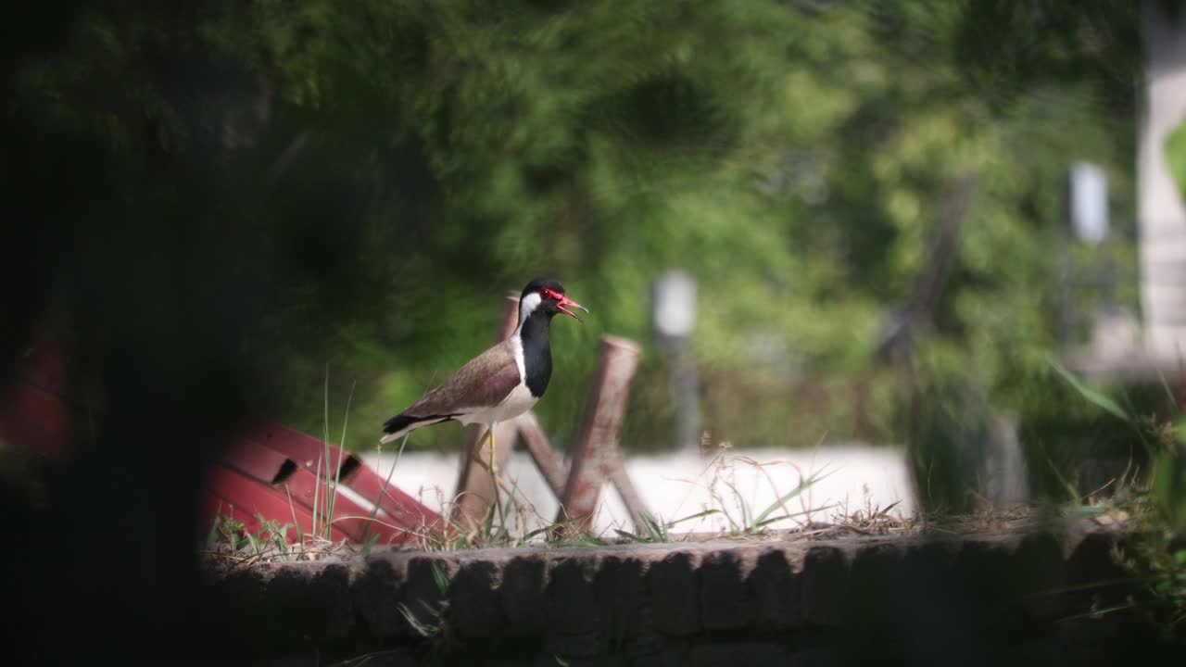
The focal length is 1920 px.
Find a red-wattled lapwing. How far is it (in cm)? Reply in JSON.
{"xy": [496, 372], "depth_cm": 287.8}
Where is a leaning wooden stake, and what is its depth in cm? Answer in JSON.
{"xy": [604, 437], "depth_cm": 297.8}
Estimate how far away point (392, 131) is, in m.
1.617
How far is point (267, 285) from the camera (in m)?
1.555
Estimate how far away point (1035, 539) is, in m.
1.517
